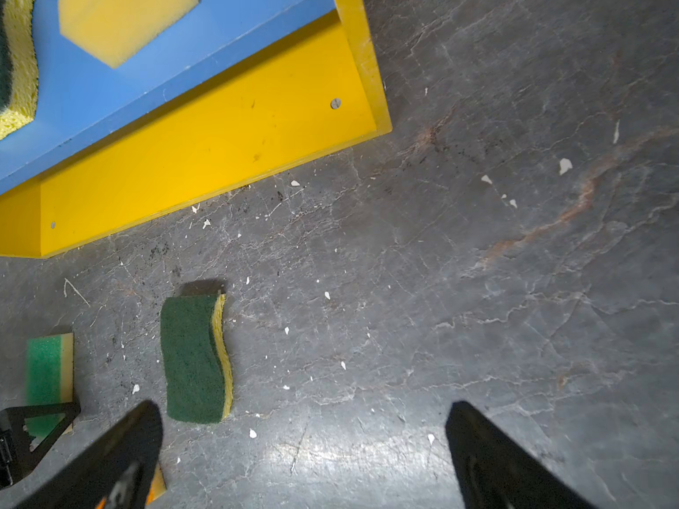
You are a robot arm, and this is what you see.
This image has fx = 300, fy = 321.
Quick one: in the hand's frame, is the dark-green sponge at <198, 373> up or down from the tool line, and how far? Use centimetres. In the gripper's own frame, the vertical correction needed to align with the dark-green sponge at <198, 373> is 14.1 centimetres down.
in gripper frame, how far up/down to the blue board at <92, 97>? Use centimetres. For the arm to point straight at the blue board at <92, 97>, its up/down shift in the gripper's frame is 8.0 centimetres up.
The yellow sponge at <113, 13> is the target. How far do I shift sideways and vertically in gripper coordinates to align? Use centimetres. To center the yellow sponge at <113, 13> on the tool axis, the gripper moves 9.8 centimetres to the left and 11.9 centimetres up.
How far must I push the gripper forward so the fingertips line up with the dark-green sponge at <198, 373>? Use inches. In the gripper's forward direction, the gap from the tips to the dark-green sponge at <198, 373> measures 5.5 inches.
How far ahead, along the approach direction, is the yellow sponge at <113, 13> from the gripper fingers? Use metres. To be level with the yellow sponge at <113, 13>, the gripper must still advance 0.131 metres.
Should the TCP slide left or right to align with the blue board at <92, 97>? Relative to my fingers, the blue board at <92, 97> is on my left.
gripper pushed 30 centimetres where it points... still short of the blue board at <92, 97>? No.
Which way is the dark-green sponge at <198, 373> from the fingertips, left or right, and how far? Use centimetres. With respect to the gripper tips, the lateral displacement of the dark-green sponge at <198, 373> is 9.8 centimetres to the left.
